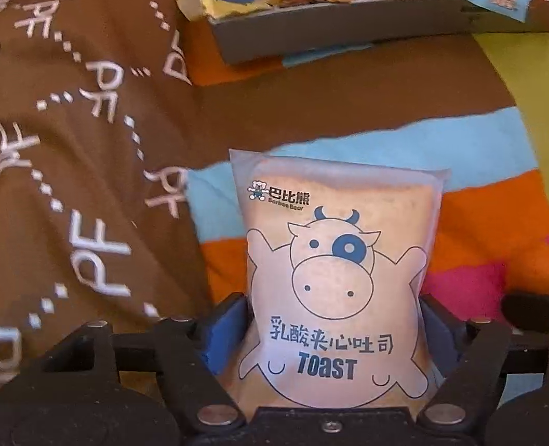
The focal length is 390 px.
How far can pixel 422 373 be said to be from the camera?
0.119 metres

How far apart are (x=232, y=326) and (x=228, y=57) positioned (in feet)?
0.569

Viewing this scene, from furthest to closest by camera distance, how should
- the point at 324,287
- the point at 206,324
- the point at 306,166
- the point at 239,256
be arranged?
the point at 239,256 > the point at 306,166 > the point at 324,287 > the point at 206,324

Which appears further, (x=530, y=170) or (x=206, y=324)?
(x=530, y=170)

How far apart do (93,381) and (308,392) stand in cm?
6.9

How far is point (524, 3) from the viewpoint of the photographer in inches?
5.79

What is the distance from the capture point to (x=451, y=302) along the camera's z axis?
159 millimetres

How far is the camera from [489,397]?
0.060 m

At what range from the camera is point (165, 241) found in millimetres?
176

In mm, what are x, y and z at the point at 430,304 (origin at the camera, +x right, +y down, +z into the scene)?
(54, 29, 126)

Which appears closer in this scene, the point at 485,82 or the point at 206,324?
the point at 206,324

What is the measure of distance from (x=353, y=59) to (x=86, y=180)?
17.3 cm

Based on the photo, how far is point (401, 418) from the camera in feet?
0.197

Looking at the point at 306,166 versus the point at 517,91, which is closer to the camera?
the point at 306,166

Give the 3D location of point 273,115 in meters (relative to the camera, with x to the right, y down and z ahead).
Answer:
(-0.001, -0.062, 0.220)

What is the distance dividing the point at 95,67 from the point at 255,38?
0.097 metres

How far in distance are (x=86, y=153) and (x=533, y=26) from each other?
297 mm

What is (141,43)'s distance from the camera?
0.678 ft

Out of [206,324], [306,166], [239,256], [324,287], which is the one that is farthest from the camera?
[239,256]

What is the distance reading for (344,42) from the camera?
0.226 m

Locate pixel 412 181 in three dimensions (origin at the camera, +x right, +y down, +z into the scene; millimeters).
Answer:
(55, -17, 149)

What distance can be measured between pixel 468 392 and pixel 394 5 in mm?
212

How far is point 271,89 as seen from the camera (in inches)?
9.16
